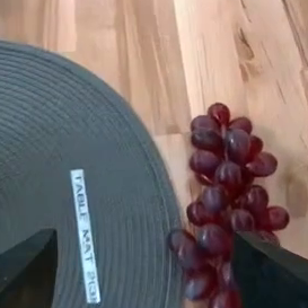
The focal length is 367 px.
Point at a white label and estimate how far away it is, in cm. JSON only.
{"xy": [84, 251], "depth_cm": 25.8}
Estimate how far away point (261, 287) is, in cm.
8.9
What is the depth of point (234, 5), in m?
0.30
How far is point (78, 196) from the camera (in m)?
0.27
